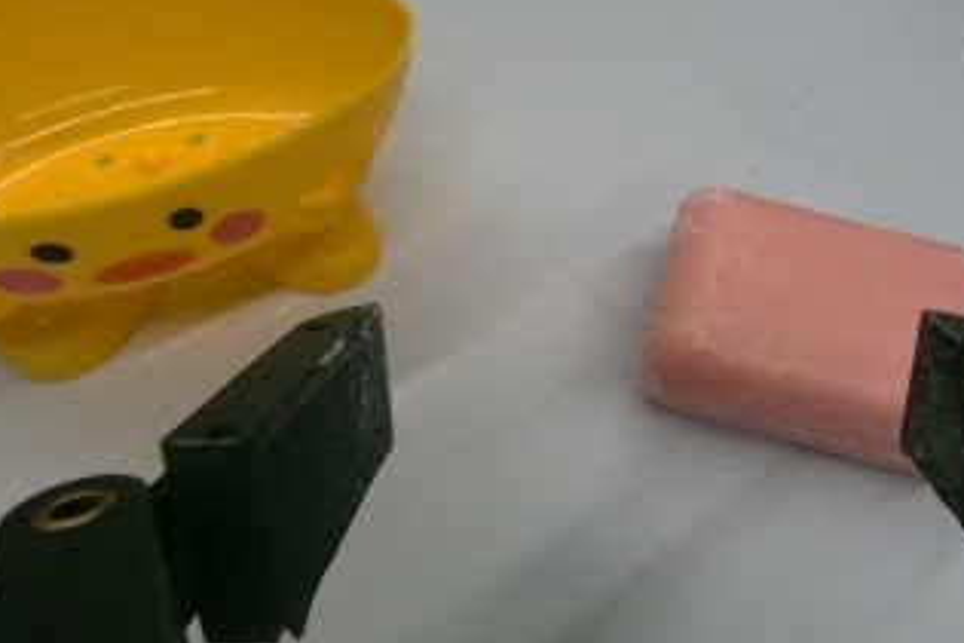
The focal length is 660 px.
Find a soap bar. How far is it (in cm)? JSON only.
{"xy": [812, 326], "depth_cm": 13.9}
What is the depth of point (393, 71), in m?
0.13
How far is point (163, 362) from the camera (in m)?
0.15
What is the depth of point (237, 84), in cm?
16.3
